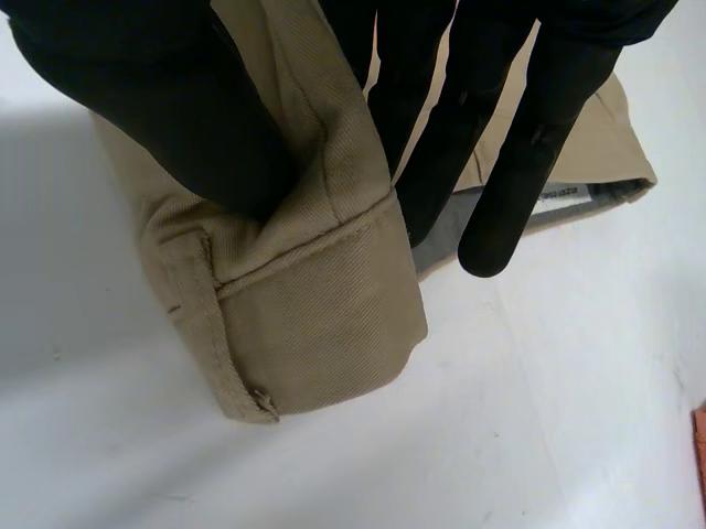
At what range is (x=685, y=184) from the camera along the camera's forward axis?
38.2 cm

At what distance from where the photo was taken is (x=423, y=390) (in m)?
0.186

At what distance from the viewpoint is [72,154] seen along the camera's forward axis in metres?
0.131

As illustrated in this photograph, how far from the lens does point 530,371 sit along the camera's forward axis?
0.225 m

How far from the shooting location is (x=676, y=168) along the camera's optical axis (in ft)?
1.240

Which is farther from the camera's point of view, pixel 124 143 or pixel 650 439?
pixel 650 439

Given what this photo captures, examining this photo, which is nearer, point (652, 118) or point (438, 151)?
point (438, 151)

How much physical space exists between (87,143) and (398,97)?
0.319 ft

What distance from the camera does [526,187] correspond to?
121 mm

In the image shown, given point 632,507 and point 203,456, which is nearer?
point 203,456

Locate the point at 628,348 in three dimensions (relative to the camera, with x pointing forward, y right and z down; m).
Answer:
(0.280, 0.182, 0.057)

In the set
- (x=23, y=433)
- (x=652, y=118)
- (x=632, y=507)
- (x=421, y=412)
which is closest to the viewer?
(x=23, y=433)

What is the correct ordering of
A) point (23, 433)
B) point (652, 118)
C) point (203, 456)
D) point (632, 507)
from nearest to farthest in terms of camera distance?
1. point (23, 433)
2. point (203, 456)
3. point (632, 507)
4. point (652, 118)

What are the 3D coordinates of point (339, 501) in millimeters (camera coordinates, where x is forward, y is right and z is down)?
(157, -4, 88)

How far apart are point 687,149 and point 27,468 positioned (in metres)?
0.518

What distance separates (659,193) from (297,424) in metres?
0.351

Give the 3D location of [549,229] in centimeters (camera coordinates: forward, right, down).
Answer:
(25.7, 11.9, -1.8)

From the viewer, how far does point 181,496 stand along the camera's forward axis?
0.130 metres

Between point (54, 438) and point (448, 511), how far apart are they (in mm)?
149

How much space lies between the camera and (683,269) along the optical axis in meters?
0.346

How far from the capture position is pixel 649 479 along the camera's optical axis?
264mm

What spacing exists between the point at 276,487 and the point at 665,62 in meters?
0.499

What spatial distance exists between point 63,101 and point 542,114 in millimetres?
141
